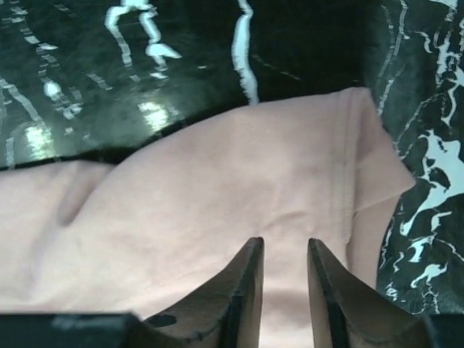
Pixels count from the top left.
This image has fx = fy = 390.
Prompt: If the cloth at x=71, y=237 must end up exactly halfway across the photo, which way does it travel, left or right?
Response: Right

Prompt: To centre the cloth at x=71, y=237 by trimming the frame, which side should I trim, right or left?
Response: Right

